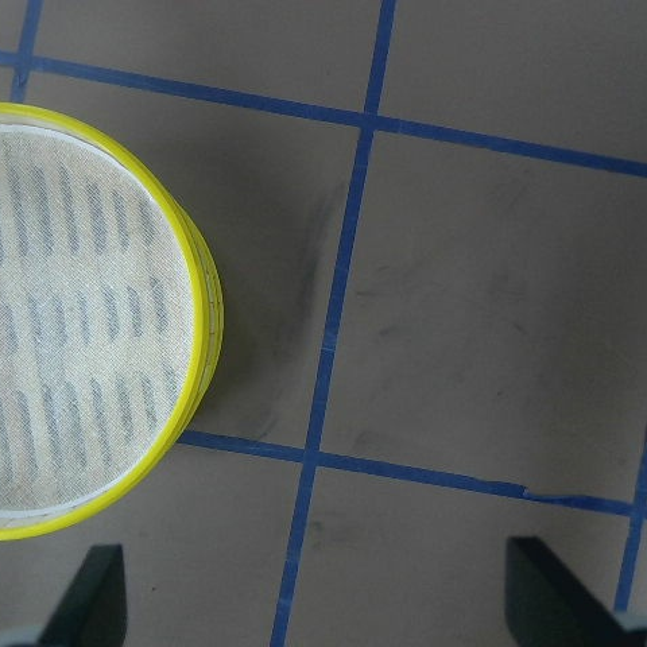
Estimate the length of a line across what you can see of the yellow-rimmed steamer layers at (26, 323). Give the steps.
Physical size ≈ 21.6 cm
Edges: (26, 105), (26, 537)
Size in the image = 537 − 105 = 432 px
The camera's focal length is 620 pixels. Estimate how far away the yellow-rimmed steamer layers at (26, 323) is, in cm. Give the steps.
Distance = focal length × physical size / size in the image = 620 × 21.6 / 432 = 31.0 cm
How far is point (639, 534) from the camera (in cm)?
44.0
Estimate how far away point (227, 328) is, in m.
0.433
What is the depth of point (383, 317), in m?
0.434
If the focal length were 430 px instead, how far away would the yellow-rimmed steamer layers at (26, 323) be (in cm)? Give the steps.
Distance = focal length × physical size / size in the image = 430 × 21.6 / 432 = 21.5 cm
